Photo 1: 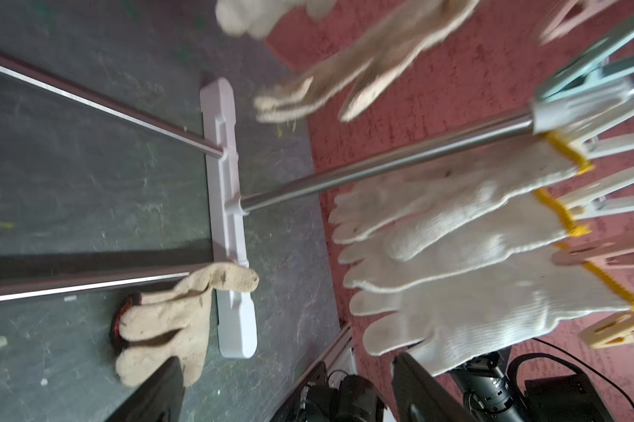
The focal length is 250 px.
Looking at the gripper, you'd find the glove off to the left in this shot.
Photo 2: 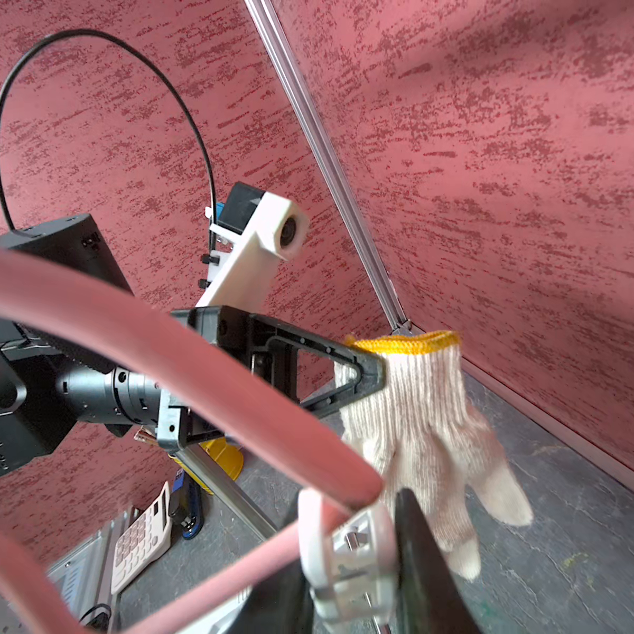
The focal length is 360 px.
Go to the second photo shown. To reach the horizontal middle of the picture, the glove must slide left.
